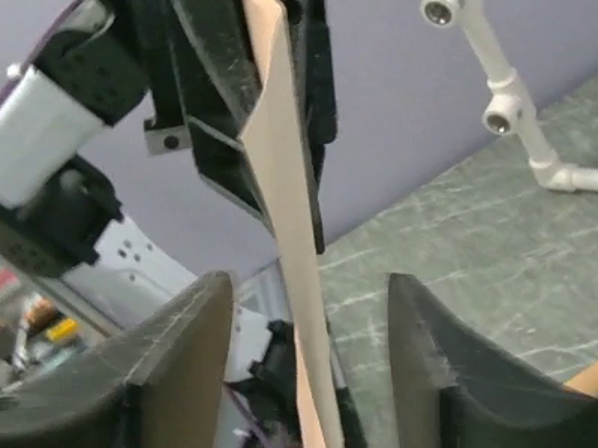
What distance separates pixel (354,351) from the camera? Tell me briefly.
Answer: 79.5 cm, roughly.
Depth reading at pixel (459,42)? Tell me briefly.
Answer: Estimated at 84.1 cm.
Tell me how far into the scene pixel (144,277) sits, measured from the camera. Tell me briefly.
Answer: Somewhere near 60.3 cm.
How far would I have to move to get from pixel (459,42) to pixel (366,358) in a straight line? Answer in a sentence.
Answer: It's about 42.5 cm.
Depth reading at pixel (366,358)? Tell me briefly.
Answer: Somewhere near 77.8 cm.
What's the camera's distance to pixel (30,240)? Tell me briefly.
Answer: Somewhere near 52.9 cm.
